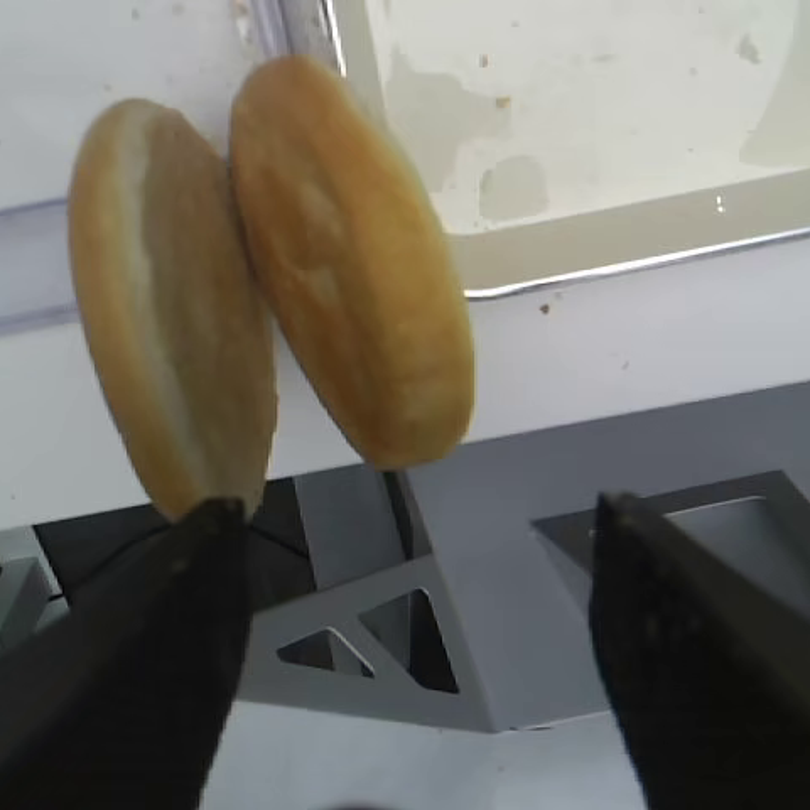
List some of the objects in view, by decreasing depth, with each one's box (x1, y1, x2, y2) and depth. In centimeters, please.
bread roll: [69, 100, 277, 520]; 15.1 cm
bread roll: [231, 57, 474, 467]; 14.9 cm

